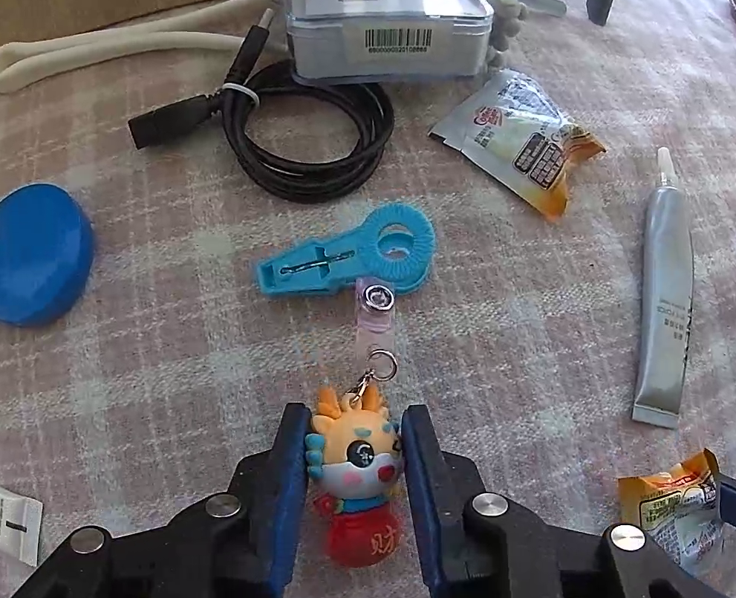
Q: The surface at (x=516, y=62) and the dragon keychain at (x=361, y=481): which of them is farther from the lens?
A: The surface at (x=516, y=62) is further.
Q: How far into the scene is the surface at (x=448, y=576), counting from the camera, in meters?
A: It's 0.065m away.
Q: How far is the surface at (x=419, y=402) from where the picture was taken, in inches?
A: 5.4in.
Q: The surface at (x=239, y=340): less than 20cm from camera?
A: Yep
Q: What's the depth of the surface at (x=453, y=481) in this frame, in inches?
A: About 3.5in.
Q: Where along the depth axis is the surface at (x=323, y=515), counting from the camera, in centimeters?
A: Roughly 10.9cm from the viewpoint.
